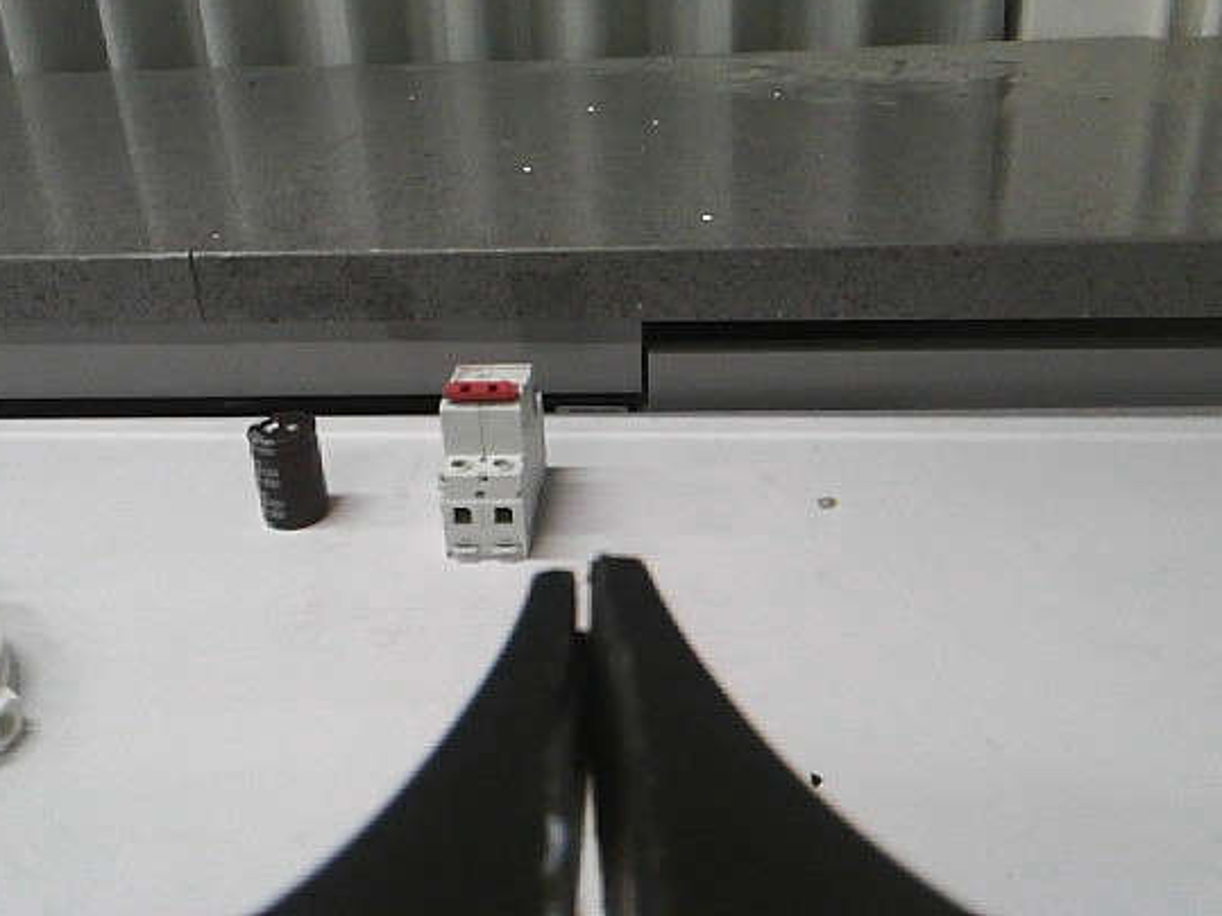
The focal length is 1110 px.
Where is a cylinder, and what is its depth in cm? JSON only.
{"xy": [282, 440], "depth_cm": 49.4}
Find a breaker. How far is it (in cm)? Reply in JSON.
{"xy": [493, 463], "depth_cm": 47.0}
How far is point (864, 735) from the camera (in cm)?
37.9
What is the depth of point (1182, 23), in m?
1.115
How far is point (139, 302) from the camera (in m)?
0.588
